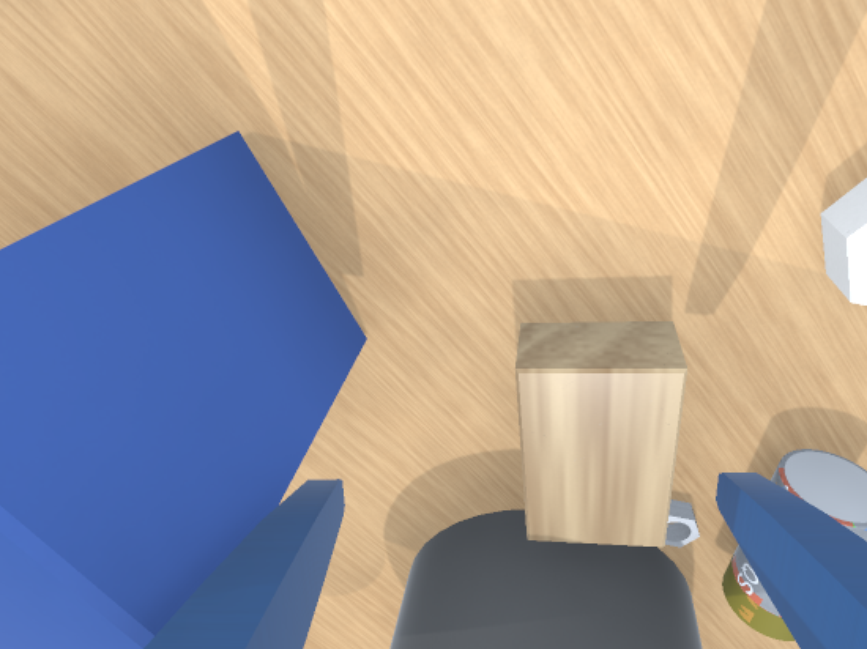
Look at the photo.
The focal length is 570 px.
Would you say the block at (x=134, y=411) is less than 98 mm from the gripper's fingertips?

yes

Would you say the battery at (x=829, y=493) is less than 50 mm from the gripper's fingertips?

no

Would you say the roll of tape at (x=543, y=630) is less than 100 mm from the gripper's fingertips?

yes

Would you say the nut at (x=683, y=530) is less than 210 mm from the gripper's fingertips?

yes

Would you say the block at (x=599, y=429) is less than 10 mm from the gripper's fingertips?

no

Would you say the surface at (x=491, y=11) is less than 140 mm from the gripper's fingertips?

yes

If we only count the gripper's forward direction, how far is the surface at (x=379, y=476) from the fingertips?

61 mm

